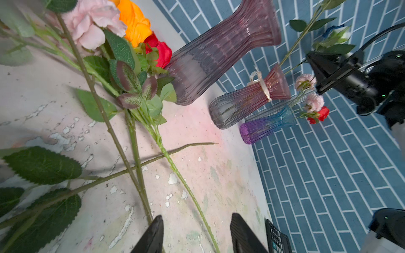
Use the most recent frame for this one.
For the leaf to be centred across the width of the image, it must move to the right.
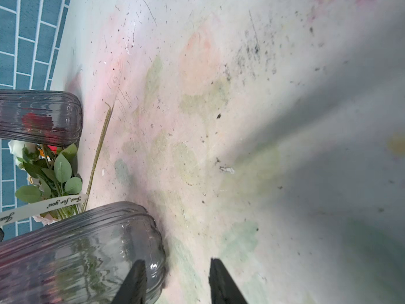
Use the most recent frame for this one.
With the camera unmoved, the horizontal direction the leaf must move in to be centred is right.
